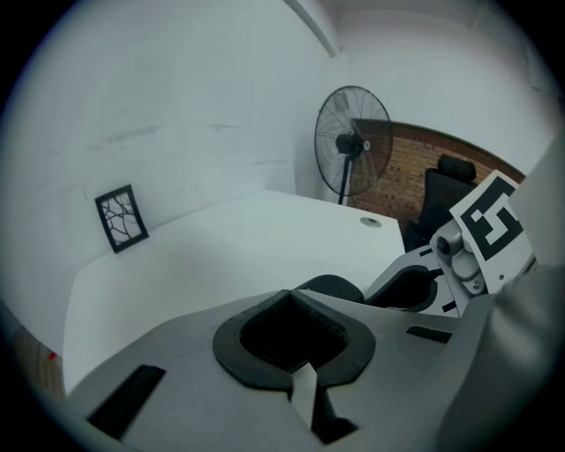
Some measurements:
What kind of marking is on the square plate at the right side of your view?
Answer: A black-and-white fiducial marker pattern
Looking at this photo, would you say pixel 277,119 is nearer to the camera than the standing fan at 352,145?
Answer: yes
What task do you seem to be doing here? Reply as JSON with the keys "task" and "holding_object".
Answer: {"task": "unclear; the gripper is over a mostly empty surface", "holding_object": false}
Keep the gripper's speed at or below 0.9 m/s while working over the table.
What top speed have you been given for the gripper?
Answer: My gripper's top speed is set at 0.9 m/s.
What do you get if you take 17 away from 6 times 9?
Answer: 37
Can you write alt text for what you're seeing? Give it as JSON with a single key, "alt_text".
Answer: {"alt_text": "Fisheye view past a robot gripper of a white tabletop against a pale wall, with a small dark-framed panel, a fan and a dark chair beyond."}
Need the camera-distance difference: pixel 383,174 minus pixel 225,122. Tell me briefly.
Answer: 89.3cm farther.
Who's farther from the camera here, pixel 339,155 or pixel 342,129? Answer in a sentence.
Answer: Pixel 339,155 is the farther one.
